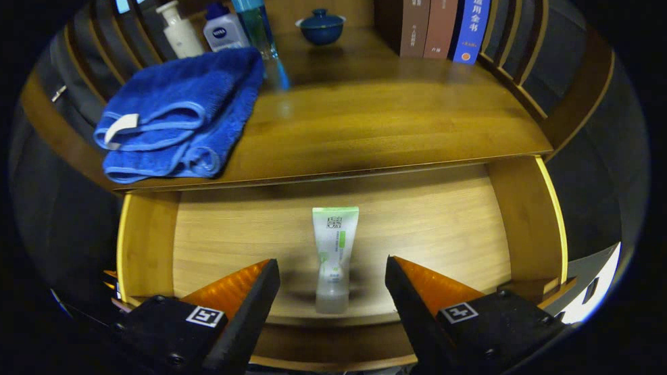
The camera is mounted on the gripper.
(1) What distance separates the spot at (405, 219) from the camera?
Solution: Approx. 256 mm
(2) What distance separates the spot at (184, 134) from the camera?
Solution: Approx. 148 mm
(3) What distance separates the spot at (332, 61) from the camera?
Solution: Approx. 243 mm
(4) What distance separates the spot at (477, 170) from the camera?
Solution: Approx. 273 mm
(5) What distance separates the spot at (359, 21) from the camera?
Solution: Approx. 295 mm
